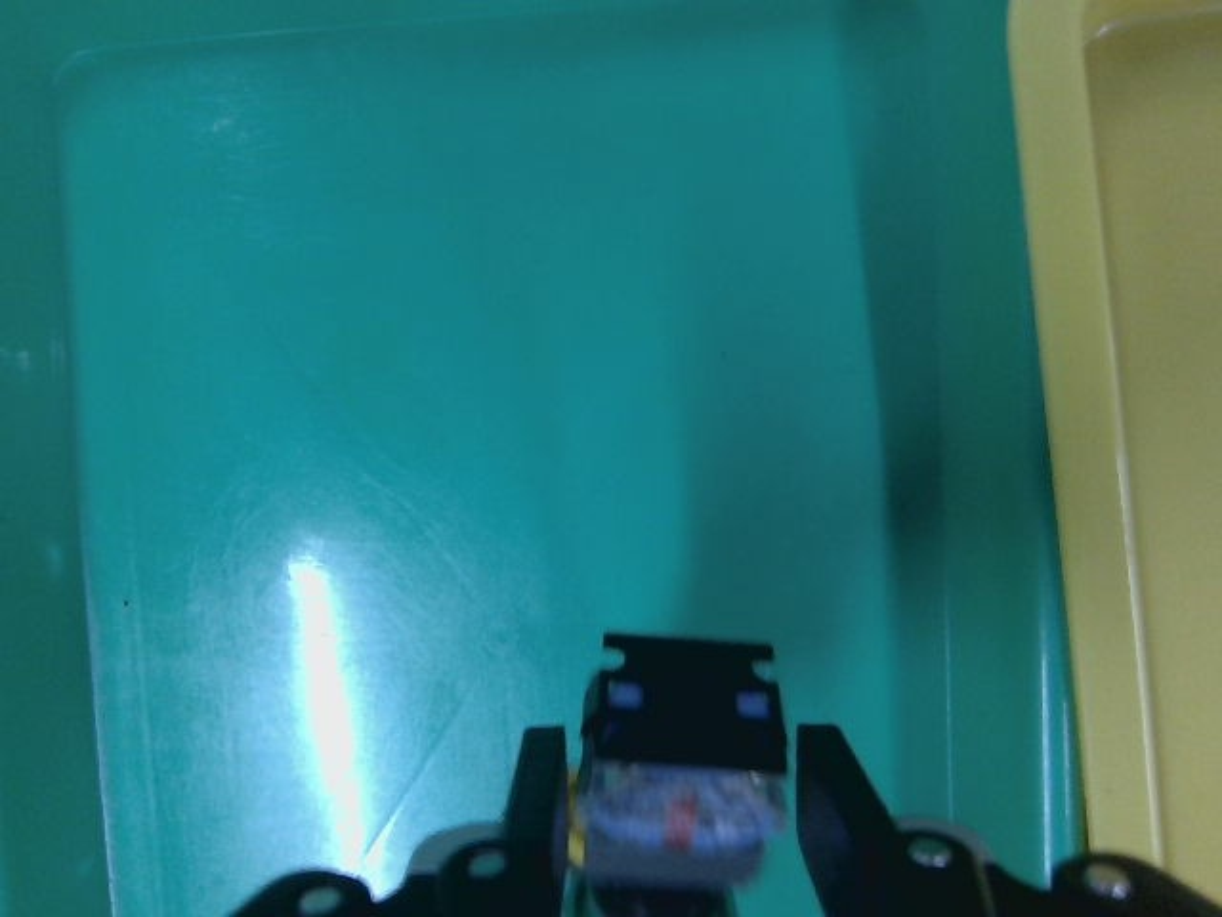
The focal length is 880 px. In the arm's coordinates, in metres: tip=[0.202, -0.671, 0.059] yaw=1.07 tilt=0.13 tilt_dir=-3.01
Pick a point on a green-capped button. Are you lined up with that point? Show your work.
Green-capped button: pixel (678, 784)
Spot straight below the gripper: (682, 784)
Gap right in the picture ≈ 0.001 m
Gap up in the picture ≈ 0.009 m
Picture right, in the arm's axes = (cos(yaw), sin(yaw)) = (cos(1.07), sin(1.07)) = (0.480, 0.877)
Picture up, in the arm's axes = (-sin(yaw), cos(yaw)) = (-0.877, 0.480)
Move = gap right · picture right + gap up · picture up = 0.001 · (0.480, 0.877) + 0.009 · (-0.877, 0.480) = (-0.007, 0.005) m
Target = tip + move = (0.202, -0.671) + (-0.007, 0.005) = (0.195, -0.666) m
Length of the move = √((-0.007)² + 0.005²) = 0.009 m
Lined up (within 0.02 m)? 0.009 < 0.02, so yes
